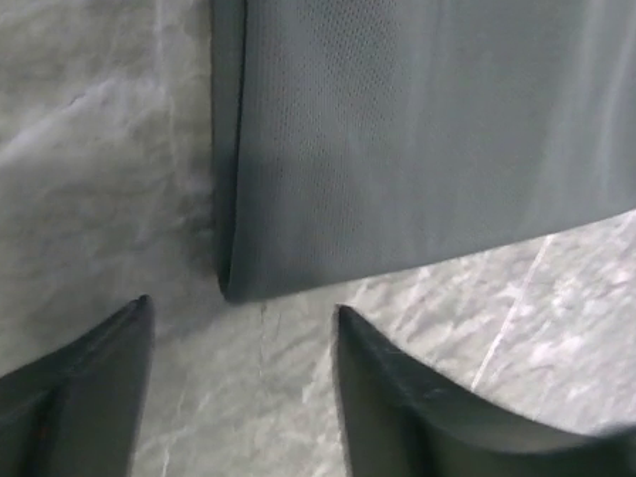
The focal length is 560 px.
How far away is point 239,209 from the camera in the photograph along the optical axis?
0.153 meters

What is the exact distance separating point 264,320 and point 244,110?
0.069 meters

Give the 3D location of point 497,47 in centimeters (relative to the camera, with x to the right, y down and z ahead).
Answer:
(6.2, -6.6, 20.0)

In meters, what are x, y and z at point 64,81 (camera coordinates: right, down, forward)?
(-0.057, -0.035, 0.119)

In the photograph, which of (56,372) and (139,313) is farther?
(139,313)

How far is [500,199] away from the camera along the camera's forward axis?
0.764ft

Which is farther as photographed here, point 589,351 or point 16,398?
point 589,351

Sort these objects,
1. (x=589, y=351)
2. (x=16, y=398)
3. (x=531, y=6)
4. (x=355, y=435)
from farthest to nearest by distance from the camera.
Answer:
(x=589, y=351) → (x=531, y=6) → (x=355, y=435) → (x=16, y=398)

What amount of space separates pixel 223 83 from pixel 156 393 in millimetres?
94

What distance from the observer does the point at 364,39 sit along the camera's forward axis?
0.539ft

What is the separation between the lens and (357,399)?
4.51 inches

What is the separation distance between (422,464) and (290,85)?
113mm

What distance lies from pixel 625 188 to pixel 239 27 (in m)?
0.233

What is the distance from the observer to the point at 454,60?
189 mm

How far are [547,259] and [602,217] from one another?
42 millimetres

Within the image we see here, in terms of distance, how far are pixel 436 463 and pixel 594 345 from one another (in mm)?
320

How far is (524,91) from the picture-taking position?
217 mm

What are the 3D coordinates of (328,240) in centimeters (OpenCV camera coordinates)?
(0.3, 0.1, 18.4)

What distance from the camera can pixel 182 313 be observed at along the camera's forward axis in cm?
16.0

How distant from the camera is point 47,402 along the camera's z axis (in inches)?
3.06

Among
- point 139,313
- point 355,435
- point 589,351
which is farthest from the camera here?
point 589,351

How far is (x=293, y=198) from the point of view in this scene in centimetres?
16.9

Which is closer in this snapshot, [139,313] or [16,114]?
[16,114]
